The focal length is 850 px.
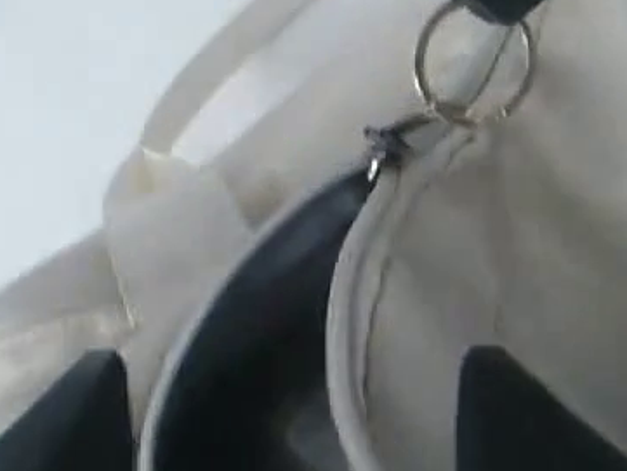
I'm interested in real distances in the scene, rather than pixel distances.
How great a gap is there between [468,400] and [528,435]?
1.9cm

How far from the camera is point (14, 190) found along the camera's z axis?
1.288 feet

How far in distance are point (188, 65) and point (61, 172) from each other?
0.077m

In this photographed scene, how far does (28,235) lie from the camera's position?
381 mm

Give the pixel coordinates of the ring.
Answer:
(475, 63)

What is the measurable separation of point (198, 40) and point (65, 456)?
0.343m

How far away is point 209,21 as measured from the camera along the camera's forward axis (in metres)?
0.413

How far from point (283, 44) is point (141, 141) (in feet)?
0.266

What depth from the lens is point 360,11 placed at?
388 millimetres

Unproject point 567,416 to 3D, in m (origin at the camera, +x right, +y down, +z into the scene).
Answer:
(0.028, 0.020, 0.098)

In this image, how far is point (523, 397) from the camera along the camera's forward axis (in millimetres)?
101

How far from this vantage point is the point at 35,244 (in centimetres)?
37.8

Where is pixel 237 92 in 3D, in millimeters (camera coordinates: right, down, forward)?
(-35, -66, 391)

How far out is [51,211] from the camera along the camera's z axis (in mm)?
384

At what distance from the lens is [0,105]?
41.6 cm
